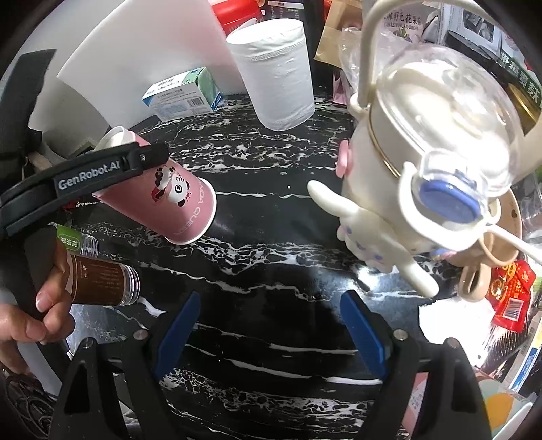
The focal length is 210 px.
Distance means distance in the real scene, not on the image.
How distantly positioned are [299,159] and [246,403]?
0.28m

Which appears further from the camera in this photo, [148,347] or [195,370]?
[195,370]

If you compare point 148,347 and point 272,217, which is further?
point 272,217

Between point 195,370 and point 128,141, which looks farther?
point 195,370

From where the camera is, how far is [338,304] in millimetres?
178

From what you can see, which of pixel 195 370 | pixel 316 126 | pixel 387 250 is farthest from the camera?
pixel 316 126

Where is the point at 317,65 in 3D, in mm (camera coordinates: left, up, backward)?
(-67, 231, -210)

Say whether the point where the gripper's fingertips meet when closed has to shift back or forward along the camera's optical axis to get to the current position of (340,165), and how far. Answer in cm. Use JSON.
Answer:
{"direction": "back", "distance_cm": 2.1}

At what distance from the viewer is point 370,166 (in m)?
0.09

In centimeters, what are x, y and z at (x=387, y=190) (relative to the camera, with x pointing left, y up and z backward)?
(-5.4, 2.0, -8.3)

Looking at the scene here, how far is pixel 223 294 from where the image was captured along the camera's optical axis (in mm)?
206

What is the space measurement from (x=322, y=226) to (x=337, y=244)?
0.02 metres

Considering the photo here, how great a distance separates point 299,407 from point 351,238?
18.1 centimetres

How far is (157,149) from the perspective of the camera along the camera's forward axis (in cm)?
13.4

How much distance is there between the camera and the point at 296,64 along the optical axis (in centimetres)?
15.3

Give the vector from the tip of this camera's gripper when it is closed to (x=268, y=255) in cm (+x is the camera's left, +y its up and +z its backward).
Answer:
(0.2, 1.5, -7.6)

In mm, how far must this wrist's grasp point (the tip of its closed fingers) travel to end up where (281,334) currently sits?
81

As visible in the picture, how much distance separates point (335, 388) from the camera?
15.5 centimetres

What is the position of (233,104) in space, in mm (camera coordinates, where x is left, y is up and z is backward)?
(56, 202, -278)

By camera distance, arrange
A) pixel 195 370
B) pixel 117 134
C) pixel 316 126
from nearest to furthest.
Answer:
pixel 117 134
pixel 195 370
pixel 316 126

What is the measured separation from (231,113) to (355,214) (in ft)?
0.86

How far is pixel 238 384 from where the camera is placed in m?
0.18

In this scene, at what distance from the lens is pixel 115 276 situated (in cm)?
19.7

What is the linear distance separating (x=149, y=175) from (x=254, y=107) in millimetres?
159

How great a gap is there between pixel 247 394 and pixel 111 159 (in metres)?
0.24

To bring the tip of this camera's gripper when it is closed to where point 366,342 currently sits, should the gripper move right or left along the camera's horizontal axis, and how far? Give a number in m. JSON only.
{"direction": "right", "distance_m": 0.043}

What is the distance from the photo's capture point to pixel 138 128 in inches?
13.31
